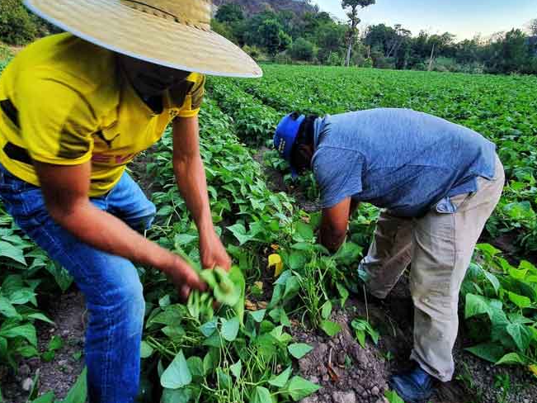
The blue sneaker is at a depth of 140.4 centimeters.
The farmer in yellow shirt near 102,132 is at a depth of 93.1 centimeters.
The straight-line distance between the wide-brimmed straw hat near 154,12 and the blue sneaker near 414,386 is 144.6 centimeters.
